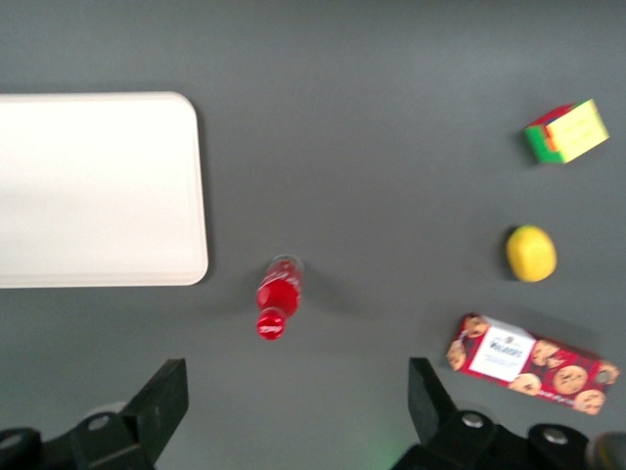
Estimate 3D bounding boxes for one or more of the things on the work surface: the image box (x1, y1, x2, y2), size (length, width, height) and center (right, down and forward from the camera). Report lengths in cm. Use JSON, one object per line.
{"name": "red soda bottle", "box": [256, 255, 303, 340], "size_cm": [4.8, 4.4, 18.1], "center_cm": [-3.7, 6.5, 47.1]}
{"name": "colorful puzzle cube", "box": [524, 100, 608, 164], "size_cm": [7.1, 6.4, 5.9], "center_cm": [32.7, -13.7, 49.4]}
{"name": "yellow lemon", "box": [506, 225, 557, 282], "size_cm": [7.2, 5.7, 5.4], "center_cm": [30.1, 2.3, 52.9]}
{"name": "red cookie box", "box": [447, 313, 619, 415], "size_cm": [23.8, 9.0, 4.9], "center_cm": [32.7, 18.9, 56.7]}

